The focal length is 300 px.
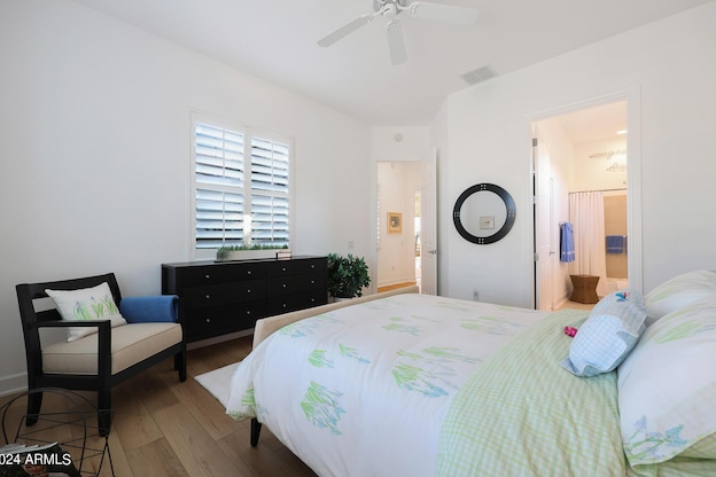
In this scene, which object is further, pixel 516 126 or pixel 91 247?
pixel 516 126

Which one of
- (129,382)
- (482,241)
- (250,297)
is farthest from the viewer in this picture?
(482,241)

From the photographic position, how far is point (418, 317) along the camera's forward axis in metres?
1.75

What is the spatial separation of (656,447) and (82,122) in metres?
3.69

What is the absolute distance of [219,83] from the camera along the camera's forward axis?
10.7ft

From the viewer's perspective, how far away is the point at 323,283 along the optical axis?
3742 millimetres

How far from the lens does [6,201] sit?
216 cm

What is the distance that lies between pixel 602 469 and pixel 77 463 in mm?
2135

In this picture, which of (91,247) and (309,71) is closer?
(91,247)

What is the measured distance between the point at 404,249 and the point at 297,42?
5.16m

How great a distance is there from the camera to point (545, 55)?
10.4ft

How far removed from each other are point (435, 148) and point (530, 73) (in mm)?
1392

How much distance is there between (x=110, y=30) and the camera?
2.59m

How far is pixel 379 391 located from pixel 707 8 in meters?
3.92

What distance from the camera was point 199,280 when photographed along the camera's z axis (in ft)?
8.87

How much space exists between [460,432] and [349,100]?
4153 mm

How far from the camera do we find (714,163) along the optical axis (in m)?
2.46

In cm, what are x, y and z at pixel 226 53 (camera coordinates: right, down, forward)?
(-136, -191, 310)

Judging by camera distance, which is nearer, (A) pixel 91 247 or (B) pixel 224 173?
(A) pixel 91 247

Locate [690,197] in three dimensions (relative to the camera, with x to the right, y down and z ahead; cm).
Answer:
(278, -34, 255)

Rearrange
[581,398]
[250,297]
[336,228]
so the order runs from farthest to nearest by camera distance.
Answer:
1. [336,228]
2. [250,297]
3. [581,398]

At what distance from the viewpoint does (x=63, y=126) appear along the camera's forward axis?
7.80 feet

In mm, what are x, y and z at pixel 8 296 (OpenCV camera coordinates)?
(-2539, 420, 2178)
